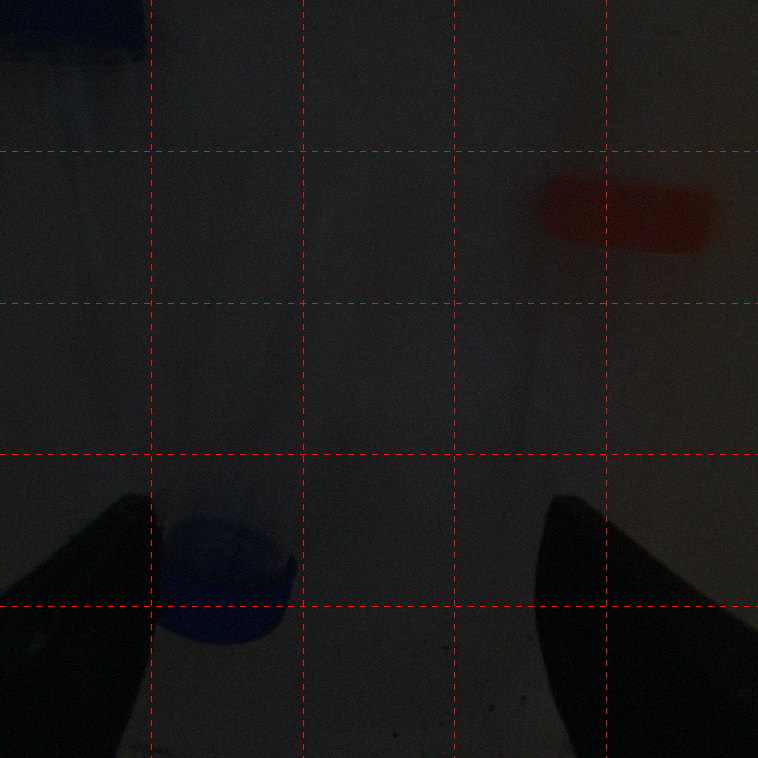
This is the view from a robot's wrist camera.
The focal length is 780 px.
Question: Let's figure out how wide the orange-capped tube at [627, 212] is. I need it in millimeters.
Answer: 15 mm.

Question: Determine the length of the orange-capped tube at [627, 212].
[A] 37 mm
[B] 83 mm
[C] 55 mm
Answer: [A]

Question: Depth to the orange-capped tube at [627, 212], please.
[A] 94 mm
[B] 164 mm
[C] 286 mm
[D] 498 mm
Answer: [B]

